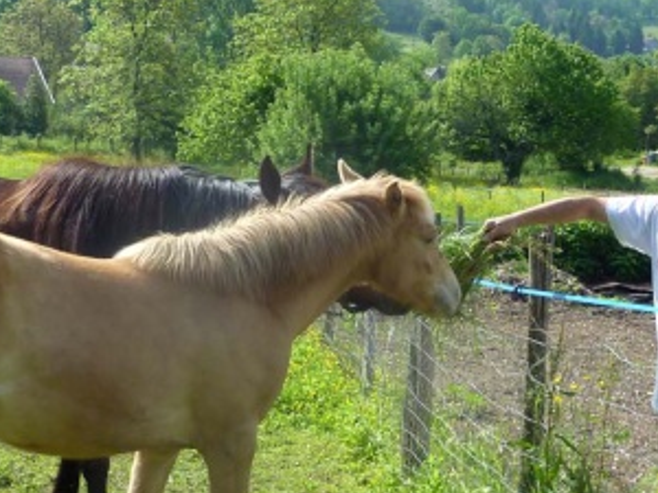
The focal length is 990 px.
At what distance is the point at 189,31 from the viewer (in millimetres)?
51439

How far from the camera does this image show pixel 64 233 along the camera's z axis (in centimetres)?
569

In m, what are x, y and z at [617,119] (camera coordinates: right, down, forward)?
(16.19, -7.09, 57.88)

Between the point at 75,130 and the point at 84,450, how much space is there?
48893 mm

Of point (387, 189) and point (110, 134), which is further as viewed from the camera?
point (110, 134)

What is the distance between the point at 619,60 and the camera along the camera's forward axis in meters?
81.5

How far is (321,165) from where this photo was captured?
30.9m

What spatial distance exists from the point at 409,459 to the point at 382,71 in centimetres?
2504

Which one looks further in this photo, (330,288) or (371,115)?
(371,115)

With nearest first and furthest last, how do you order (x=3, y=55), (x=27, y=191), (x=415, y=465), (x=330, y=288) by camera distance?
(x=330, y=288)
(x=27, y=191)
(x=415, y=465)
(x=3, y=55)

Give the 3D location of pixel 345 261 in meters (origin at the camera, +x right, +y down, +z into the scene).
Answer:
(0.07, 0.07, 4.51)

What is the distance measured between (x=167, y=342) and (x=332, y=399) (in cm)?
539

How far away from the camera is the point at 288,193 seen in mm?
5518

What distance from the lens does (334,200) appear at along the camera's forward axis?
4.58 metres

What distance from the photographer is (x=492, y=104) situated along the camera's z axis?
5588 centimetres

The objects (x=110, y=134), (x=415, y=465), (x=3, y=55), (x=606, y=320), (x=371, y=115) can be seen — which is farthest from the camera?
(x=3, y=55)

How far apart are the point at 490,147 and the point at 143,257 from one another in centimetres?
5336

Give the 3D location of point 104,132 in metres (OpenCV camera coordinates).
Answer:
(-10.26, -5.18, 45.36)

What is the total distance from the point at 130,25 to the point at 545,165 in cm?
2444

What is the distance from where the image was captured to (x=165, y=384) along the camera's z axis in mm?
3866

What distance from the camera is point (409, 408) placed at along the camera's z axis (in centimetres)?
722

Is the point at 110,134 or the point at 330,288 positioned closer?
the point at 330,288

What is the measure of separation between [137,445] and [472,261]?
230 centimetres
